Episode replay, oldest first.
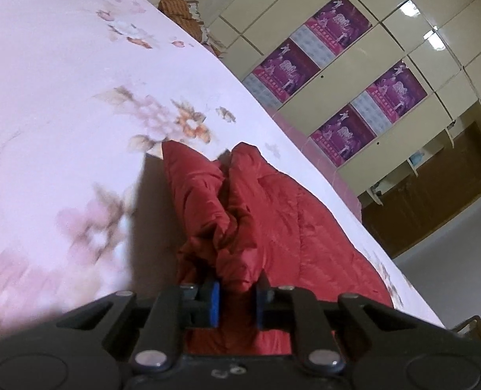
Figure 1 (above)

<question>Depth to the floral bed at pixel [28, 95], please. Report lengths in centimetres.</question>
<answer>18 centimeters</answer>
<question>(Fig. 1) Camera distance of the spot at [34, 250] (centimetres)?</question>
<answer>13 centimeters</answer>
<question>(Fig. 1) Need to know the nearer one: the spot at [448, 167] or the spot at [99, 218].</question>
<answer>the spot at [99, 218]</answer>
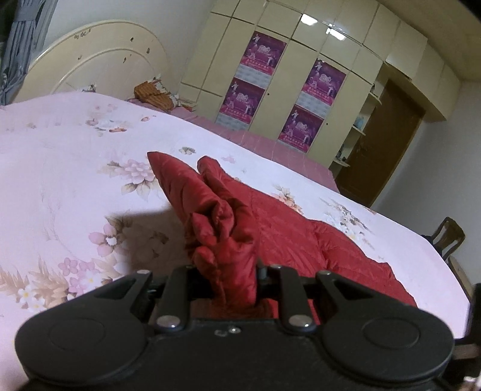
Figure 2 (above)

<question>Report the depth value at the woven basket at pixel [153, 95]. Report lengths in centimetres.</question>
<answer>155 centimeters</answer>
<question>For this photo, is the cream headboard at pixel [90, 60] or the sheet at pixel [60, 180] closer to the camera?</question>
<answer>the sheet</answer>
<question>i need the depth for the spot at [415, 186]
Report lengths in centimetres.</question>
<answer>221 centimeters</answer>
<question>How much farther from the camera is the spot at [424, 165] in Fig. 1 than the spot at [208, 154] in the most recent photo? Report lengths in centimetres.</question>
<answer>195 centimeters</answer>
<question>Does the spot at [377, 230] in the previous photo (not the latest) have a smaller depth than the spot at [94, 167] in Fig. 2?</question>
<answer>no</answer>
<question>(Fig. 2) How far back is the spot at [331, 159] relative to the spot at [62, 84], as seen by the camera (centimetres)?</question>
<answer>161 centimeters</answer>
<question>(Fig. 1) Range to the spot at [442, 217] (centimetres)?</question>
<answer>266 centimeters</answer>
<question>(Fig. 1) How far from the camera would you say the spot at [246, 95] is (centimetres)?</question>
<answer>60 centimeters</answer>
